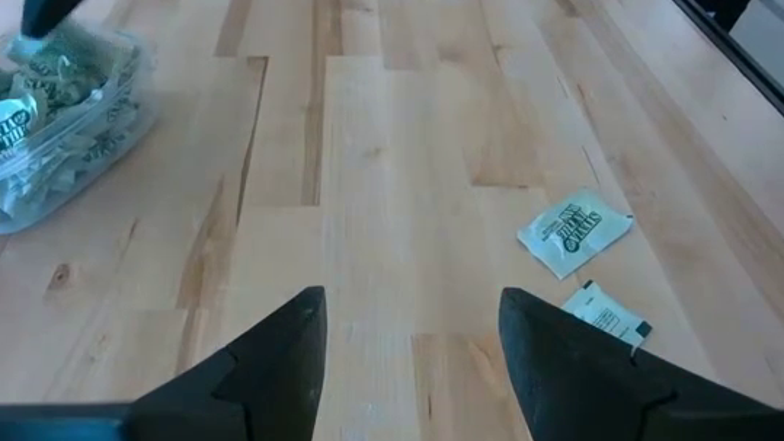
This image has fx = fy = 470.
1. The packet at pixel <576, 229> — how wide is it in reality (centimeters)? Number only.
3.4
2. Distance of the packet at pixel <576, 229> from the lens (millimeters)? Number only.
254
